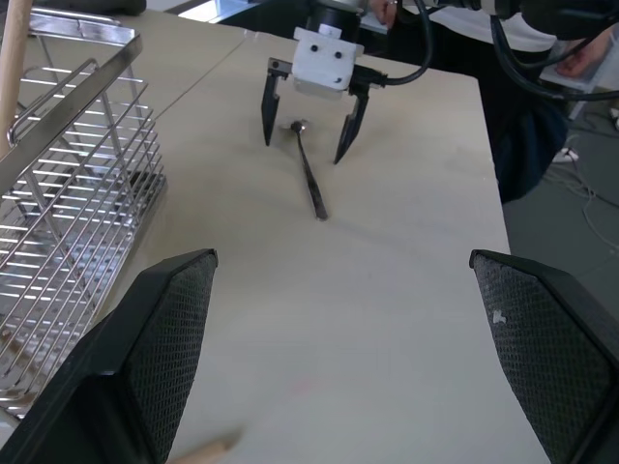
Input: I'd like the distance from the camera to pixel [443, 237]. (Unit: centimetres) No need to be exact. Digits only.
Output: 34
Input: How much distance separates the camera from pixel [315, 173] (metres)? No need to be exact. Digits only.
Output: 0.38
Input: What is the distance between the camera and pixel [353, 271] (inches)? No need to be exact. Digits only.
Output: 12
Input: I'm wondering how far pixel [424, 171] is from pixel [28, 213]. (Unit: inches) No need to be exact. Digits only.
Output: 14
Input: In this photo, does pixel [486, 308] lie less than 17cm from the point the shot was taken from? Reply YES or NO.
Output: YES
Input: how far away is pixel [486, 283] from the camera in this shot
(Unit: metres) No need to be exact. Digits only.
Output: 0.09
